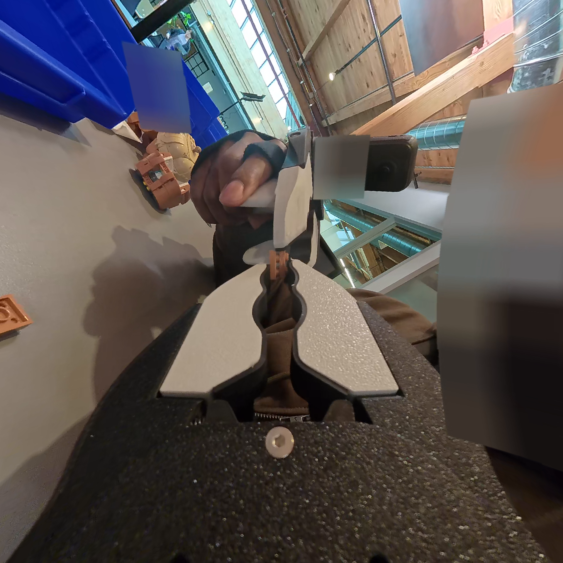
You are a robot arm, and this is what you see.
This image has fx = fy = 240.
Which is the far one, the surface at (221, 179) or the surface at (438, 106)? Answer: surface at (438, 106)
What depth does the camera see the surface at (7, 50) at, in inches? Number only. Answer: 5.7
Using depth, how far is the surface at (221, 179) from the surface at (438, 106), in inches? Number only. Answer: 84.0
Which is the far one, the surface at (464, 67) or the surface at (1, 167)? Answer: surface at (464, 67)
